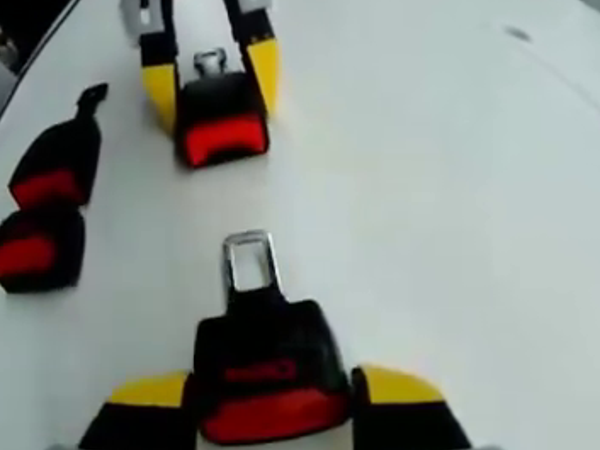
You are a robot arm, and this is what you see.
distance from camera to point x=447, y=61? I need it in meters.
About 0.280m
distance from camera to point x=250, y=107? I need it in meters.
About 0.184m
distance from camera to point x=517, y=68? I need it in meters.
About 0.283m
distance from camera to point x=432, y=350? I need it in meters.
About 0.136m
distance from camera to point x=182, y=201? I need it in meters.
About 0.186m
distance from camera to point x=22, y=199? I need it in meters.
About 0.162m
